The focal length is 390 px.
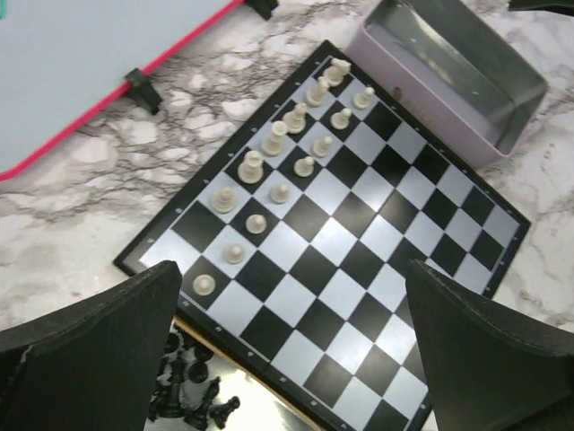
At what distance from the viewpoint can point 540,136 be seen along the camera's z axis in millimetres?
437

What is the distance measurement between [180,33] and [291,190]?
0.523ft

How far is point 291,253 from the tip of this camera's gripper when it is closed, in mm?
178

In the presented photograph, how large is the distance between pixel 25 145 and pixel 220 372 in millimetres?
221

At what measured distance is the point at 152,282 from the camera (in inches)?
4.81

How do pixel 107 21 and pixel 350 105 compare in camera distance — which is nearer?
pixel 107 21

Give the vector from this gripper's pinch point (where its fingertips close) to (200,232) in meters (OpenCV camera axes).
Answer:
(-0.070, -0.007, 0.166)

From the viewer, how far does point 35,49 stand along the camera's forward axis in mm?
268

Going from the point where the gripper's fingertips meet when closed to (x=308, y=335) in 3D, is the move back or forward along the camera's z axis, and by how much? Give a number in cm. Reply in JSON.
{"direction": "forward", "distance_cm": 16.8}

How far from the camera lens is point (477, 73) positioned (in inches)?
16.97

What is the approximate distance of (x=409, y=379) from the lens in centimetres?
32.7

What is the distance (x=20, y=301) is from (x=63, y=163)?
108 mm

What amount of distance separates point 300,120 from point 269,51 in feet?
0.305

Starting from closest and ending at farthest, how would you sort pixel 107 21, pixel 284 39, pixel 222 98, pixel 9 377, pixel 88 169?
pixel 9 377 < pixel 107 21 < pixel 88 169 < pixel 222 98 < pixel 284 39

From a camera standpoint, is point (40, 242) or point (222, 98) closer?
point (40, 242)

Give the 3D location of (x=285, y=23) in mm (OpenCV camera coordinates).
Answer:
(-1, -192, 392)

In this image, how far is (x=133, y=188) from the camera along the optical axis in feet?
1.074

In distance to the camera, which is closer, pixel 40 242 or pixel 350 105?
pixel 40 242

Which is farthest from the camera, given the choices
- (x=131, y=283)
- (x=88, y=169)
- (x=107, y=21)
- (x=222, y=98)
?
(x=222, y=98)

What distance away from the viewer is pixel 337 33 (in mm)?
403

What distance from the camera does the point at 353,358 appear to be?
321 mm

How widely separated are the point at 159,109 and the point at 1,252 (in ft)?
0.527

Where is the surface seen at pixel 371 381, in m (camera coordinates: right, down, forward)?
(0.071, 0.139, 0.320)

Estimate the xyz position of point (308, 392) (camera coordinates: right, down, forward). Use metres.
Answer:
(0.017, 0.142, 0.307)

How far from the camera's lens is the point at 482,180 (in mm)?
387

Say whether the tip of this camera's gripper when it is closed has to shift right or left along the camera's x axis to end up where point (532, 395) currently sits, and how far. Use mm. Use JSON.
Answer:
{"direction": "right", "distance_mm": 39}

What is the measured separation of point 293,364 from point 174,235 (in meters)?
0.139
